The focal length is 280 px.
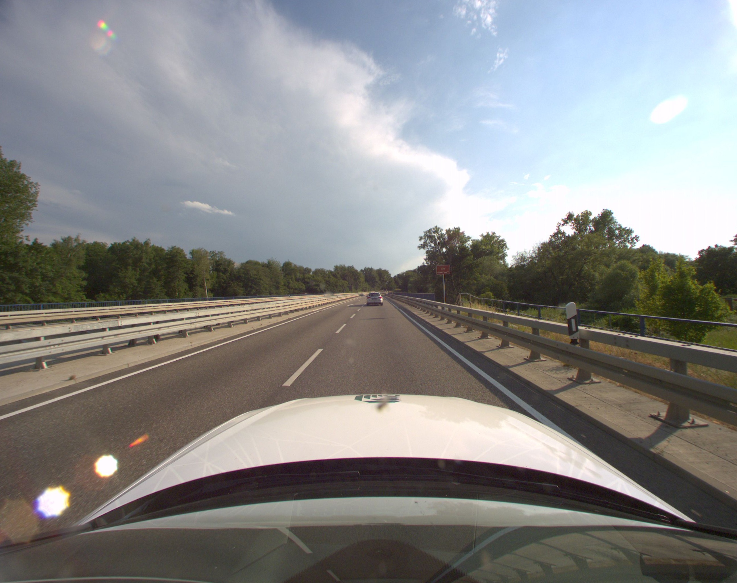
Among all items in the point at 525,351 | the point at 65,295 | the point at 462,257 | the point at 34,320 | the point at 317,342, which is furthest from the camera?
the point at 462,257

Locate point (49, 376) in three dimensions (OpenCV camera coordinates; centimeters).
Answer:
(-576, 152, 489)

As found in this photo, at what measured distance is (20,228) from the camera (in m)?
37.1

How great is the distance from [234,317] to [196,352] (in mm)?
5410

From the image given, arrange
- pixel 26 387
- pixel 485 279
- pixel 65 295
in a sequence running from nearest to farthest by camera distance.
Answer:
pixel 26 387 < pixel 65 295 < pixel 485 279

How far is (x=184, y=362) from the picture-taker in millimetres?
5981

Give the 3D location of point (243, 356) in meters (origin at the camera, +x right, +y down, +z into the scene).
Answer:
(-3.10, 1.56, 6.55)

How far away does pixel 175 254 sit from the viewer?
78.5m

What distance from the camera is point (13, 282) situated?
32660mm

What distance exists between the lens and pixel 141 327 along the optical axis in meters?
7.64

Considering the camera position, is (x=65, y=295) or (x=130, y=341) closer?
(x=130, y=341)

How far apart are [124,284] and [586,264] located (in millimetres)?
115286

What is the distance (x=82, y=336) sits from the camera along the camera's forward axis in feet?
20.1

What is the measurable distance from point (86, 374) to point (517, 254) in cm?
8914

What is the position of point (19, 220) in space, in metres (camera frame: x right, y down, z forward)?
(-53.23, -10.33, 41.44)

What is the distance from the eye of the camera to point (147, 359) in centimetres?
635

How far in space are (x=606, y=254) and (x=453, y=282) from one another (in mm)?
34869

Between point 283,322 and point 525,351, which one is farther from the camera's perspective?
point 283,322

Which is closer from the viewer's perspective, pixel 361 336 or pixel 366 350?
pixel 366 350

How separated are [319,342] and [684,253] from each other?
14.2 metres

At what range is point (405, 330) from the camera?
10802 millimetres

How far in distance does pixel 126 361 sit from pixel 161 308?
62.9 ft

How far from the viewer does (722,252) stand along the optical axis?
198 feet
